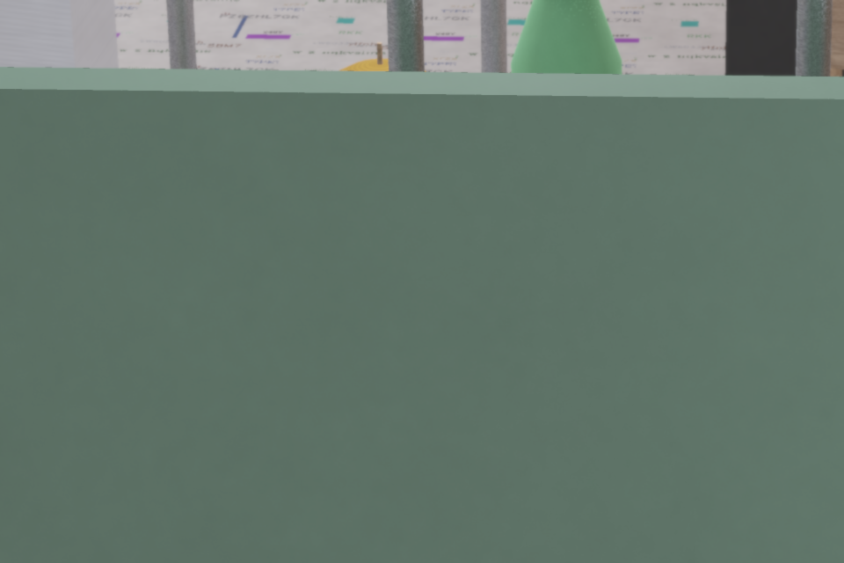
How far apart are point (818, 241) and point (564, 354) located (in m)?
0.081

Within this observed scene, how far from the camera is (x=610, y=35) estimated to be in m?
1.272

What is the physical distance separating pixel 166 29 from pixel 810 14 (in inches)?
150.88

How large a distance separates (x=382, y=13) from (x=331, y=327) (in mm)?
4104

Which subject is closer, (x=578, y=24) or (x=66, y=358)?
(x=66, y=358)

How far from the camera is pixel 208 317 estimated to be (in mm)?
893

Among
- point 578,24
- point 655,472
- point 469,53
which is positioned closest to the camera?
point 655,472

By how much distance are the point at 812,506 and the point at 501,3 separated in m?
0.666

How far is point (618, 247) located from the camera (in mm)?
871

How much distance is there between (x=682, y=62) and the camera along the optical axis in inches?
184.88

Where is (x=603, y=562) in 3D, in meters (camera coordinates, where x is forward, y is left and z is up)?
(0.909, -0.054, -0.084)

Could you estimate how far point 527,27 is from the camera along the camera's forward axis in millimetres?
1270

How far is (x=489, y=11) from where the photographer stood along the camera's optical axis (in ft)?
5.001

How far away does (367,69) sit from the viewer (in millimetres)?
1408

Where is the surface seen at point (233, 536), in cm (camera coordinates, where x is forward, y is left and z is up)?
(91.9, 5.7, -7.7)

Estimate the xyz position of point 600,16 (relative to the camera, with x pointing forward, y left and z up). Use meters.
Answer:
(1.266, -0.074, 0.110)

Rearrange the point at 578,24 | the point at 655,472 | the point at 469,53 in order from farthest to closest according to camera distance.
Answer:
the point at 469,53 → the point at 578,24 → the point at 655,472

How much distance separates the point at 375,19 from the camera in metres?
4.938

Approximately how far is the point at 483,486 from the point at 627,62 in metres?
3.831

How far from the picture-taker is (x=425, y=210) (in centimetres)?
87.3

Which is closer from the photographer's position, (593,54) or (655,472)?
(655,472)

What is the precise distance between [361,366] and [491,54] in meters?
0.656

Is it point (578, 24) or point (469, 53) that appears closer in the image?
point (578, 24)
